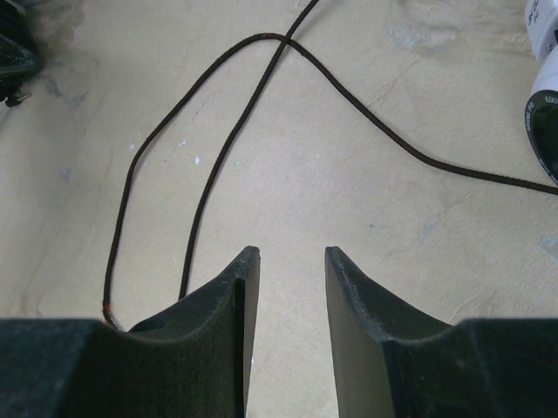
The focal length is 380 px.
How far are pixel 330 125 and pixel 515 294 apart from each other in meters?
0.165

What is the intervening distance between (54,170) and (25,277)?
0.376 feet

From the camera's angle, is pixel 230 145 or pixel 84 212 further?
pixel 84 212

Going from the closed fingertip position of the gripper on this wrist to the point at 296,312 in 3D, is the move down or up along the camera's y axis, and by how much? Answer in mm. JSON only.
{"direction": "down", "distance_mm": 59}

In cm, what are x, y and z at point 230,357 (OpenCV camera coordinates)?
(-1.0, 3.2, 8.1)

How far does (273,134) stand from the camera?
0.962 ft

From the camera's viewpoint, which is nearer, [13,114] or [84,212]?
[84,212]

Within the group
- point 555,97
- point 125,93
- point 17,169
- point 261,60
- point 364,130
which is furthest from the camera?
point 17,169

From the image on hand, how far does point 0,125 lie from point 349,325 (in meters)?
0.474

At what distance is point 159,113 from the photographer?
0.336 meters

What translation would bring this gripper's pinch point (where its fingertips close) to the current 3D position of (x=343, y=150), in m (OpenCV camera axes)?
(0.042, -0.060, 0.122)

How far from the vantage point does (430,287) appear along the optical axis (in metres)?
0.245

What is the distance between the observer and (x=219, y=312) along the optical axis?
83 millimetres

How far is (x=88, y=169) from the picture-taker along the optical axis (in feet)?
1.200

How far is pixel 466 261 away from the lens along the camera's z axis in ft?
0.778

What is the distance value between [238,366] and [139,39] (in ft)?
1.116

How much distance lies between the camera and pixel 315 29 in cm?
28.4

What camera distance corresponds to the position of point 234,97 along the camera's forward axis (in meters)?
0.308

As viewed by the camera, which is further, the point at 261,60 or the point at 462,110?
the point at 261,60

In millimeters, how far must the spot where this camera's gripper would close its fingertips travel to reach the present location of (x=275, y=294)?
146

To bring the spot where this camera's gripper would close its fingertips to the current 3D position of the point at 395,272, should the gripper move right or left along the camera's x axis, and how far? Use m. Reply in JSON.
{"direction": "right", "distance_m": 0.074}

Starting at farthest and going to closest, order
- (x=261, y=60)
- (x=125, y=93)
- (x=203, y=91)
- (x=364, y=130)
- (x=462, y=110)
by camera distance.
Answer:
(x=125, y=93) > (x=203, y=91) > (x=261, y=60) > (x=364, y=130) > (x=462, y=110)

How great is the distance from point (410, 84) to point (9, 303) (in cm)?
43.9

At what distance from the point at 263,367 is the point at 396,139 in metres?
0.195

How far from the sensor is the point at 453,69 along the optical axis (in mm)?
245

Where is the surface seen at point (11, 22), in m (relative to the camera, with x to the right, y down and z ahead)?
(-0.264, -0.185, 0.386)

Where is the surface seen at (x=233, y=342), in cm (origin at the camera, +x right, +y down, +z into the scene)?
(-1.0, 3.0, 8.4)
